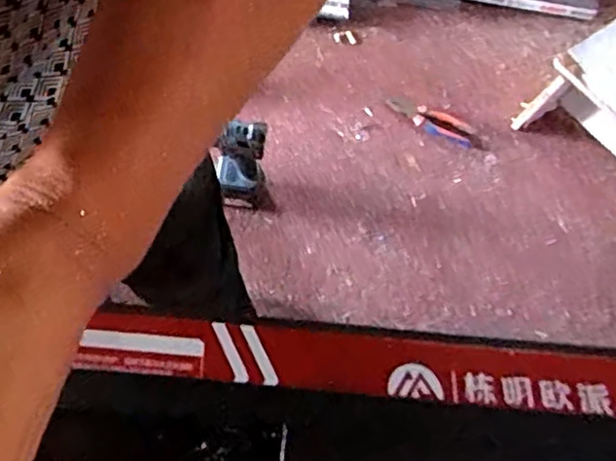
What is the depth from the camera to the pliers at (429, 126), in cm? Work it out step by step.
Opposite edges: (386, 103), (483, 140)
True size across the view: about 22.2 cm
Size in pixels = sqrt((483 - 386)^2 + (140 - 103)^2) = 104 px
Focal length: about 640 px
Depth = focal length * true size / size in pixels = 640 * 22.2 / 104 = 136.6 cm
